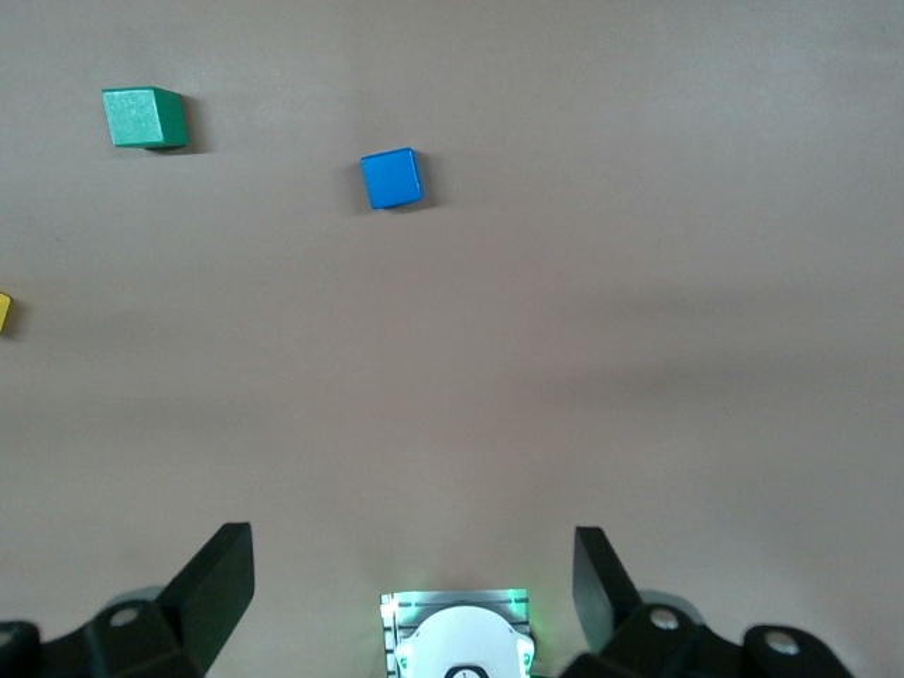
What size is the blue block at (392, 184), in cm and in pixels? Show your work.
True size ≈ 5.1 cm
Edges: (386, 151), (397, 205)
Apparent size = sqrt((397 - 386)^2 + (205 - 151)^2) = 55 px
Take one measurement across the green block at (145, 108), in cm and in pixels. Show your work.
True size ≈ 5.2 cm
Edges: (144, 86), (147, 147)
Apparent size = sqrt((147 - 144)^2 + (147 - 86)^2) = 61 px
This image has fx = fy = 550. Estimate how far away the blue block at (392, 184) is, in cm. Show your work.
Depth = focal length * true size / apparent size = 550 * 5.1 / 55 = 51.0 cm
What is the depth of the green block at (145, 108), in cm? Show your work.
Depth = focal length * true size / apparent size = 550 * 5.2 / 61 = 46.9 cm
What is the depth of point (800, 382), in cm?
64.0
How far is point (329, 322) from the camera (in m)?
0.610
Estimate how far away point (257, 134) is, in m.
0.551
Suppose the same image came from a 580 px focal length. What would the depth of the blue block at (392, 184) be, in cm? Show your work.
Depth = focal length * true size / apparent size = 580 * 5.1 / 55 = 53.8 cm
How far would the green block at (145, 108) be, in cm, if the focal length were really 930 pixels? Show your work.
Depth = focal length * true size / apparent size = 930 * 5.2 / 61 = 79.3 cm
